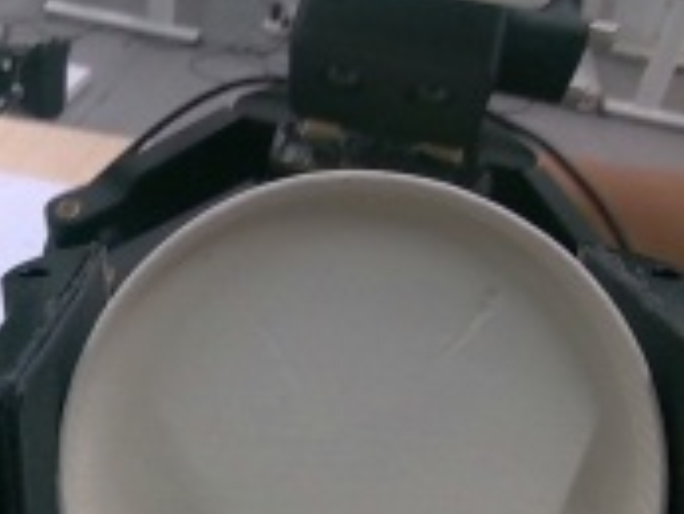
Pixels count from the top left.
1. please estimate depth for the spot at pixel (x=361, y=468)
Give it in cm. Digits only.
8
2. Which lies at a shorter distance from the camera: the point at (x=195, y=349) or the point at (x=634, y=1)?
point at (x=195, y=349)
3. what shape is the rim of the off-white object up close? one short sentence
The rim is round.
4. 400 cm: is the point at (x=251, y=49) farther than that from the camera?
no
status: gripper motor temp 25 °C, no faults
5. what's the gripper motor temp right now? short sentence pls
The gripper motor is at 25 °C.
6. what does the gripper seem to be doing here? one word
Holding
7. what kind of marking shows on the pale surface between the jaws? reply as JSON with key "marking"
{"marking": "light streaks"}
